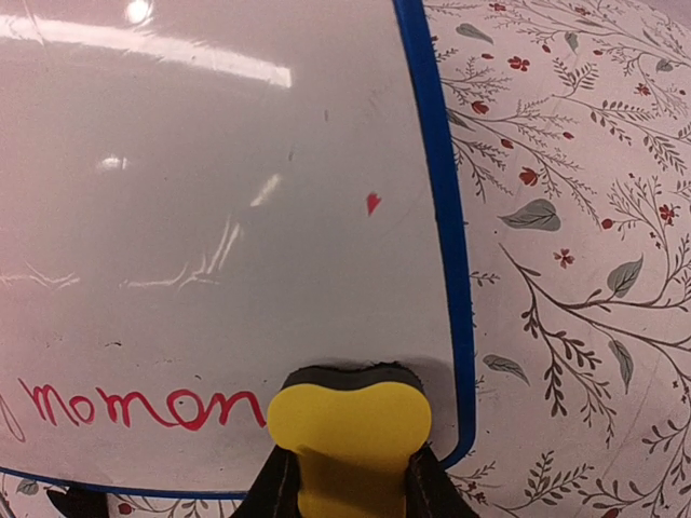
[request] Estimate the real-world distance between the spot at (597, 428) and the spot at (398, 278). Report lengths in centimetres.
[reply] approximately 13.7 cm
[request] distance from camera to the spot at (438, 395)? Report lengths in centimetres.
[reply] approximately 10.1 cm
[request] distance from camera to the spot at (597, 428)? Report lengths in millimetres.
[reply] approximately 132 mm
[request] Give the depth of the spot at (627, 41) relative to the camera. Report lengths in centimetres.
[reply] approximately 22.0 cm
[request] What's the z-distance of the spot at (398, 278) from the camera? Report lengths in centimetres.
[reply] approximately 8.7 cm
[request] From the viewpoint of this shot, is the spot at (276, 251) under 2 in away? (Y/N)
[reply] N
